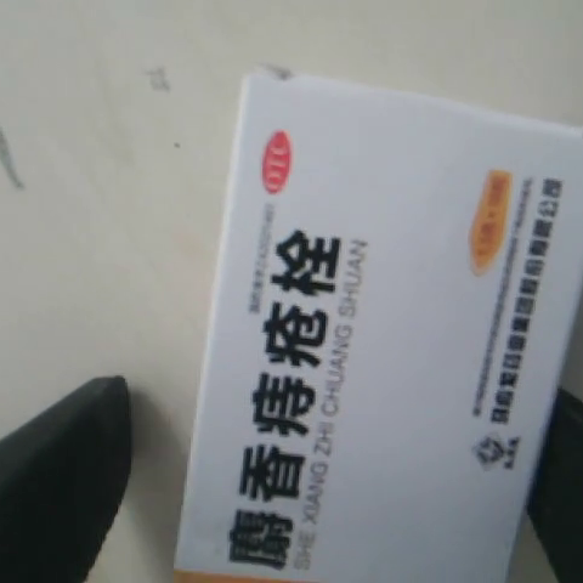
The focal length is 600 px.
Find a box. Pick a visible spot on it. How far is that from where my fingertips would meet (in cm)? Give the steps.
Where the fingertips would meet: pixel (335, 423), depth ~ 12.0 cm
Box: pixel (408, 233), depth ~ 9.1 cm
Forward = object depth - fingertip depth = 9.1 - 12.0 = -2.9 cm
Right of the fingertips ~ 1.1 cm
Down from the fingertips ~ -3.7 cm
Straight-line distance = sqrt(forward**2 + right**2 + down**2) = sqrt((-2.9)**2 + 1.1**2 + (-3.7)**2) = 4.8 cm
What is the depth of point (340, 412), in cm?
9.5
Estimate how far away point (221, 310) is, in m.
0.091
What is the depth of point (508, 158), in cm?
9.1
